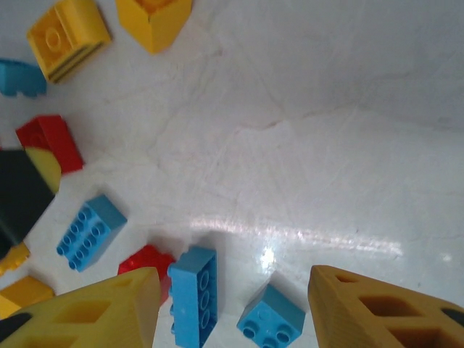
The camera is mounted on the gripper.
### Which of the small blue lego seen at (271, 320) and the yellow lego seen at (69, 32) is the closer one to the gripper's fingertips? Return JSON.
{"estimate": "small blue lego"}

### Which object is closer to the gripper's fingertips in 3D space, the long blue lego seen at (98, 220) or the red lego seen at (47, 132)? Return JSON.
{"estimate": "long blue lego"}

